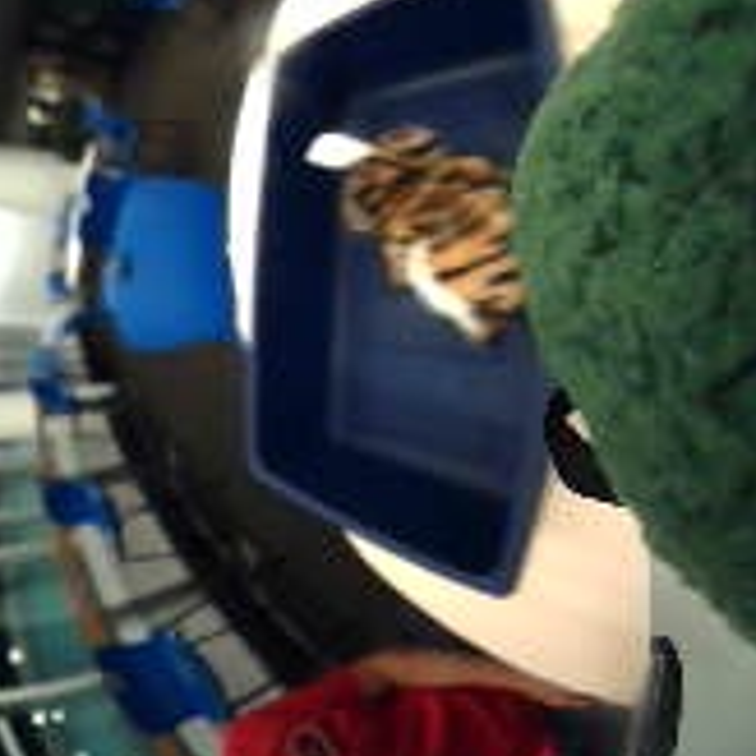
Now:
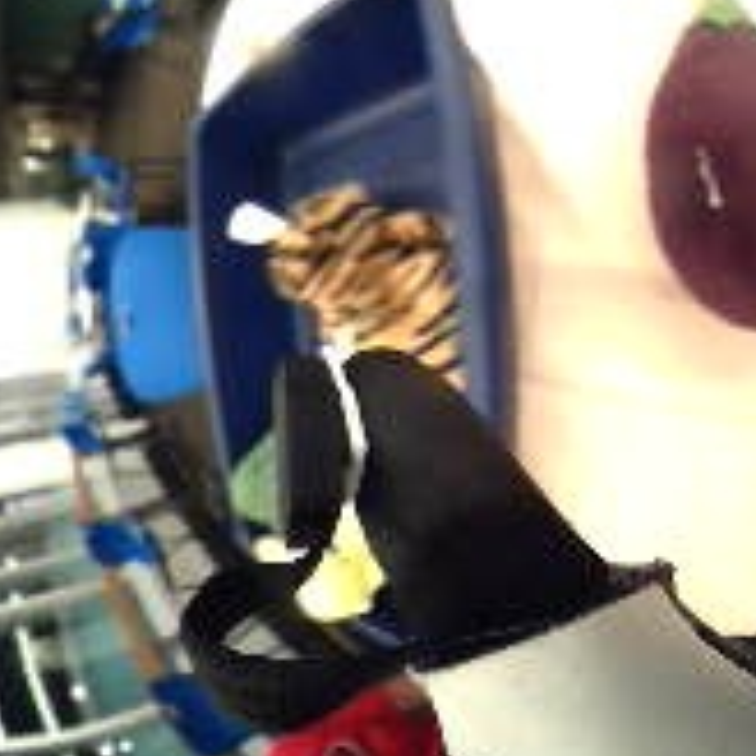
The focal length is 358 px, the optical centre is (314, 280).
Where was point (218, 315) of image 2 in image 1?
[276, 233]
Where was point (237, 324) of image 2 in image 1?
[291, 246]
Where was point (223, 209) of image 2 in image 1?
[293, 138]
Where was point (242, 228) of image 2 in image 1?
[321, 151]
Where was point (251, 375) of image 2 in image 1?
[292, 302]
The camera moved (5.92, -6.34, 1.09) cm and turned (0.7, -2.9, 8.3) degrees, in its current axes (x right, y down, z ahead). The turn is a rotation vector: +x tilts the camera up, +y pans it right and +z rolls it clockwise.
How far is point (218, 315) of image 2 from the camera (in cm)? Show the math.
Same point in image 1: (276, 233)
Lens distortion: small
With the camera's turn undone = (276, 233) rotated by (-0.7, 2.9, -8.3) degrees = (288, 242)
Shift in y = 242 − 315 = -73 px
Pixels from centre = 242 − 280 = -38 px
Depth = (focal length × move down − pixels from centre × move ahead) ÷ shift = (358 × (-6.34) − (-38) × 1.09) ÷ (-73) = (-2269.72 − (-41.42)) ÷ (-73) = -2228.3 ÷ (-73) = 30.5 cm
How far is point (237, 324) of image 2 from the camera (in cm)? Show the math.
Same point in image 1: (291, 246)
Lens distortion: small
With the camera's turn undone = (291, 246) rotated by (-0.7, 2.9, -8.3) degrees = (305, 253)
Shift in y = 253 − 324 = -71 px
Pixels from centre = 253 − 280 = -27 px
Depth = (focal length × move down − pixels from centre × move ahead) ÷ shift = (358 × (-6.34) − (-27) × 1.09) ÷ (-71) = (-2269.72 − (-29.43)) ÷ (-71) = -2240.29 ÷ (-71) = 31.6 cm
